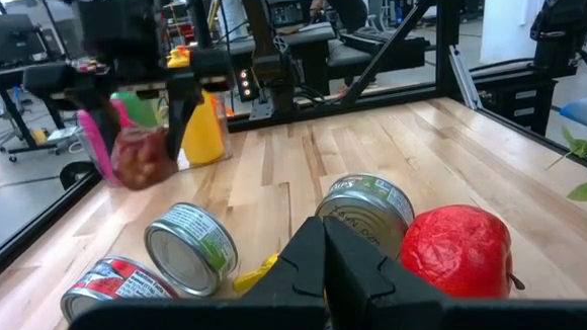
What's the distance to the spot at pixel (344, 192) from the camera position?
10.9 inches
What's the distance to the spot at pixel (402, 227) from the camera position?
11.0 inches
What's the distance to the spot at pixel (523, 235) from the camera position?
12.1 inches
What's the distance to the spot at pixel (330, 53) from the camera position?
45.2 inches
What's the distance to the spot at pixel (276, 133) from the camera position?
27.3 inches
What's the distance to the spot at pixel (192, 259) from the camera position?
10.9 inches
